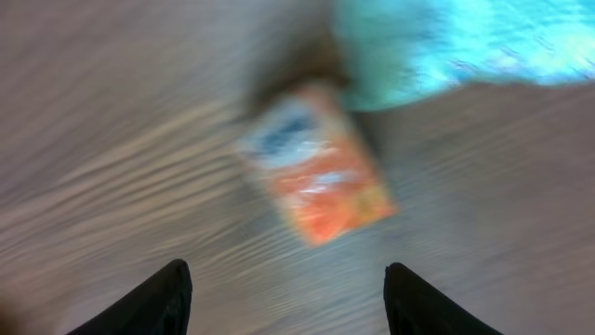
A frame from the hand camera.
Estimate depth: pixel (307,173).
Estimated at 141mm.
Estimate depth: pixel (325,66).
Estimated at 145mm.
Estimate depth: pixel (495,21).
Estimated at 132mm.
Estimate depth: pixel (284,28).
Estimated at 138mm.
Estimate depth: pixel (429,53).
Estimated at 140mm.
